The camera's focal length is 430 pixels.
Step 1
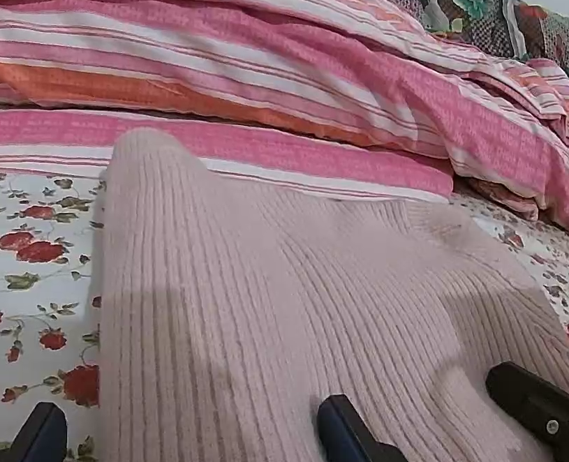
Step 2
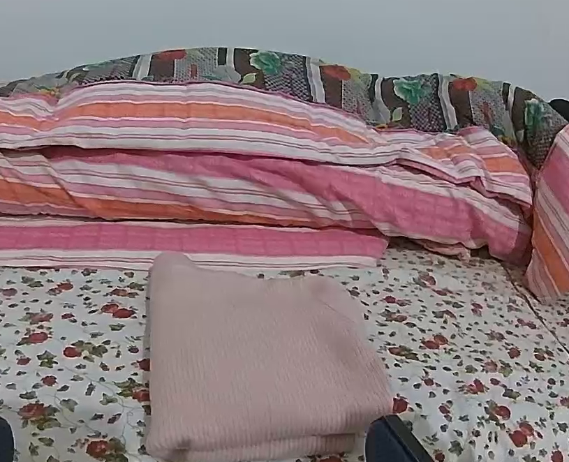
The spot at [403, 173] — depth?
Around 27.1in
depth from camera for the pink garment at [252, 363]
Around 13.5in
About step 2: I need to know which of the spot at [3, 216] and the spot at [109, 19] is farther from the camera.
The spot at [109, 19]
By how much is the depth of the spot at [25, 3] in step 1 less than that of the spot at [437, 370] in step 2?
5.8in
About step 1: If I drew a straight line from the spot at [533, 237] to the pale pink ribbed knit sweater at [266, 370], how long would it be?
Around 18.9in
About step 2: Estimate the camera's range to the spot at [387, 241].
Around 28.5in
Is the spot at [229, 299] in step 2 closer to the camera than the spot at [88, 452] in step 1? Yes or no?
No
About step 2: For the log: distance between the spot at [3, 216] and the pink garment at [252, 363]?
Around 20.0in
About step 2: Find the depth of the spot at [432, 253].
Around 29.3in
